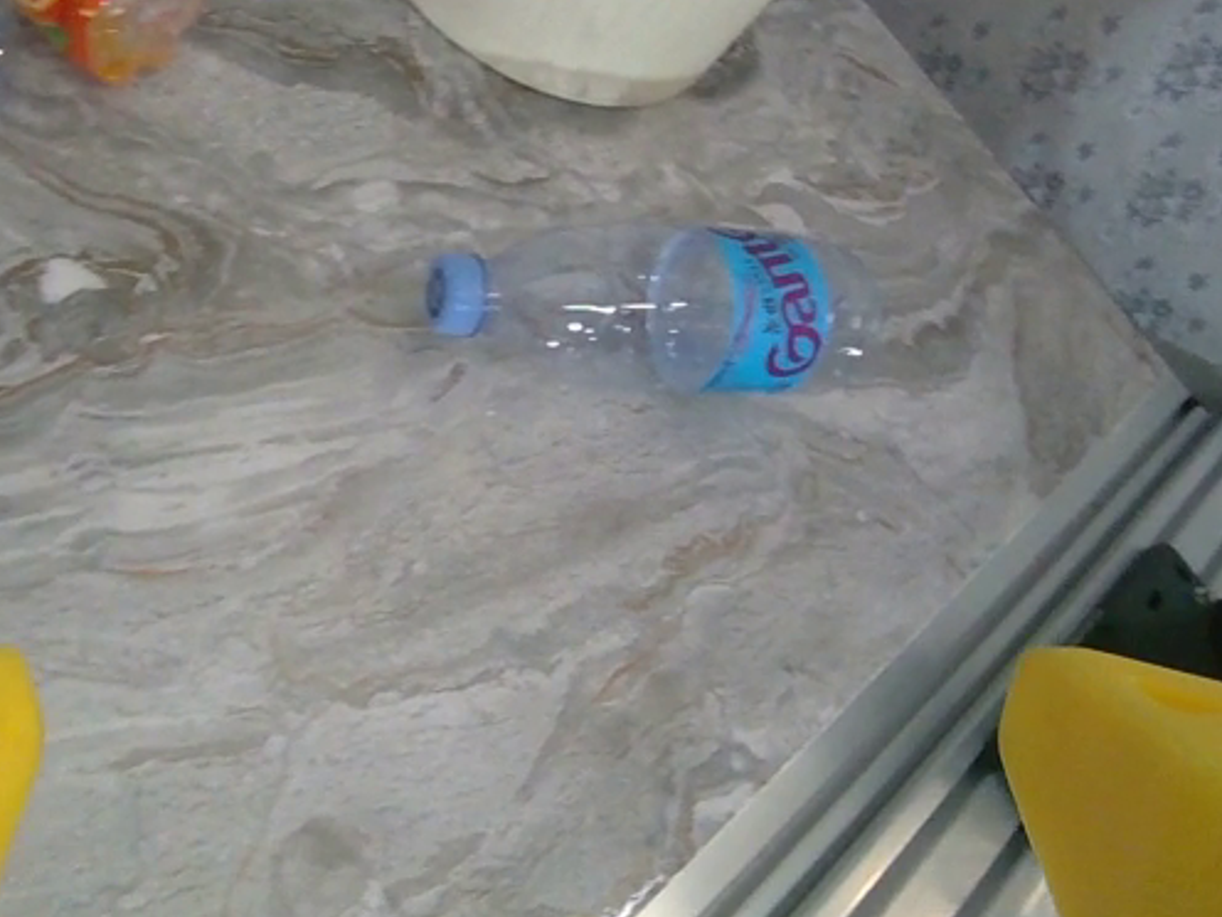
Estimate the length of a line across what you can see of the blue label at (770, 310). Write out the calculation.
Real size ≈ 6.7 cm
Edge pixels: (766, 393), (774, 235)
Apparent size = √((774 - 766)² + (393 - 235)²) = 158 px
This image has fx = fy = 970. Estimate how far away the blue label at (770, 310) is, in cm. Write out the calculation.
Distance from the camera = focal length × real size / apparent size = 970 × 6.7 / 158 = 41.1 cm
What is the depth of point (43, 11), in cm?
36.0
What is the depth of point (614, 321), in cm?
38.6
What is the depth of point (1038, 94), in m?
0.697
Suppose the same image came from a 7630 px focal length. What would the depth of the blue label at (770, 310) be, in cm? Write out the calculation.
Distance from the camera = focal length × real size / apparent size = 7630 × 6.7 / 158 = 323.6 cm
